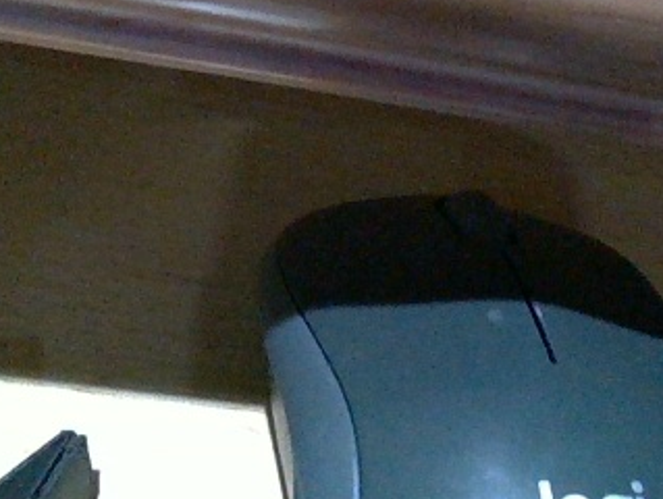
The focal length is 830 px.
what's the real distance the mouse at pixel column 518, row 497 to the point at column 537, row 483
Measured point to point, the mouse at pixel column 518, row 497 and the point at column 537, row 483 are 0.3 cm apart.
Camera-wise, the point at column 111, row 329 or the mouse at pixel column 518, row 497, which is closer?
Out of the point at column 111, row 329 and the mouse at pixel column 518, row 497, closest to the camera is the mouse at pixel column 518, row 497.
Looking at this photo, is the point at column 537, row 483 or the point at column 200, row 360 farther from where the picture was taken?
Of the two, the point at column 537, row 483 and the point at column 200, row 360, the farther is the point at column 200, row 360.
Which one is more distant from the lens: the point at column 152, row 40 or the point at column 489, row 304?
Of the point at column 152, row 40 and the point at column 489, row 304, the camera is farther from the point at column 489, row 304.
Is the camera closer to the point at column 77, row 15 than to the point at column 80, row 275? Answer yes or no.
yes
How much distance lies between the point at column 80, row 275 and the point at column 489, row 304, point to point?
Going straight from the point at column 80, row 275 to the point at column 489, row 304 covers 6.5 cm.
